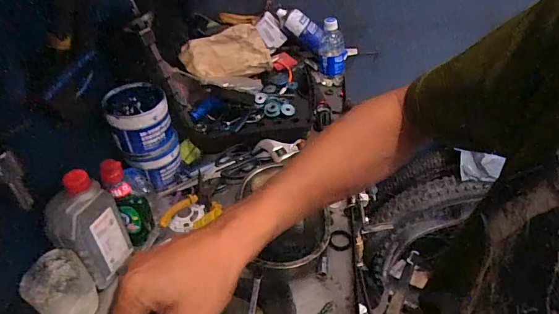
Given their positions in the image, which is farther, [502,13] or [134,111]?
[502,13]

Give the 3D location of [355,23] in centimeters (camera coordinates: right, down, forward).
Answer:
(19.3, -33.6, 95.2)

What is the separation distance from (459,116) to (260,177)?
410mm

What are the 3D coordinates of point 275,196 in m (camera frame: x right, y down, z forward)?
(-0.004, 0.036, 0.339)

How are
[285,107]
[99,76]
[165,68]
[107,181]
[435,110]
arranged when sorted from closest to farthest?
[435,110] → [107,181] → [99,76] → [165,68] → [285,107]

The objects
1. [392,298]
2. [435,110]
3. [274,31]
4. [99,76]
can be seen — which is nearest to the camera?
[435,110]

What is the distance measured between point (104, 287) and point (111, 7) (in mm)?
422

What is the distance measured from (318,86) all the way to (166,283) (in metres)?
0.759

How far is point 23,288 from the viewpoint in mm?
477

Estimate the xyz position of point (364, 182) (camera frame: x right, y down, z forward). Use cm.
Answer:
(8.4, 2.5, 37.5)

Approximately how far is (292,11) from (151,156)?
21.55 inches

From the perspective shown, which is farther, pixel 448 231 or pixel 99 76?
pixel 448 231

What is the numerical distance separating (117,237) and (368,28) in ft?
2.568

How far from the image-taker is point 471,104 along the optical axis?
0.357m

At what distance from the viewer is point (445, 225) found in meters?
1.180

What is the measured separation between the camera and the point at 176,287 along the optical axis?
0.929 ft

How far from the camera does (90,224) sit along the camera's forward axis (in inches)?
19.60

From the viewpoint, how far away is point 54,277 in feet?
1.704

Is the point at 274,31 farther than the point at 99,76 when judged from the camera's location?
Yes

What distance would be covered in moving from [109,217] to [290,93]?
0.470 m

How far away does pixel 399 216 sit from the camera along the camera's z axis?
3.792 ft

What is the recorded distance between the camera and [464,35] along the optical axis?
1.118 meters

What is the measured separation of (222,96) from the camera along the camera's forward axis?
802 millimetres
